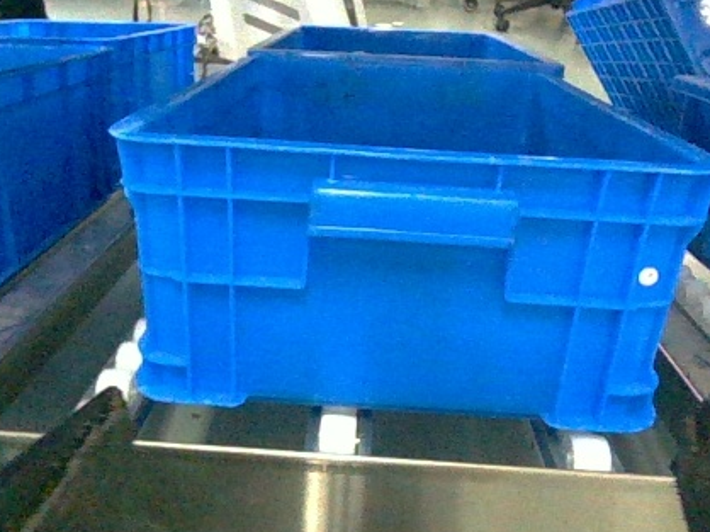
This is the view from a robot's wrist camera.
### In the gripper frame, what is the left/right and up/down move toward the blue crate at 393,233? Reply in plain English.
To line the gripper up with the blue crate at 393,233 in its own frame, it should move 1.5 cm to the right and 8.6 cm down.

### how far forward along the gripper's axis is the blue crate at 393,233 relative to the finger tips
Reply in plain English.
Ignoring sideways offset, the blue crate at 393,233 is ahead of the fingertips along the gripper's axis by 22.7 cm.

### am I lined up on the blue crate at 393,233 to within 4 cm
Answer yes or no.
no

